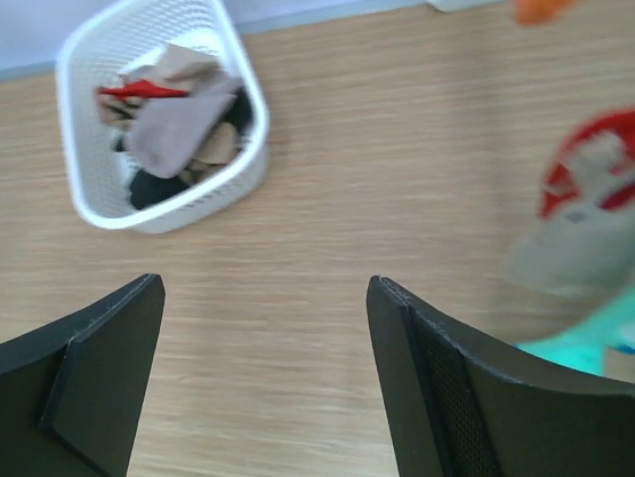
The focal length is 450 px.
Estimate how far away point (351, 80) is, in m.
0.557
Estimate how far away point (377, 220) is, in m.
0.480
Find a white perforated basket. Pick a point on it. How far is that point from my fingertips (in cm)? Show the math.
Where the fingertips would meet: pixel (262, 290), depth ~ 14.9 cm
White perforated basket: pixel (179, 10), depth ~ 63.5 cm
Forward = object depth - fingertip depth = 63.5 - 14.9 = 48.6 cm
Right of the fingertips ~ -12.8 cm
Down from the fingertips ~ -34.0 cm
Straight-line distance = sqrt(forward**2 + right**2 + down**2) = sqrt(48.6**2 + (-12.8)**2 + (-34.0)**2) = 60.7 cm
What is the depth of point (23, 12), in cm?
69.7
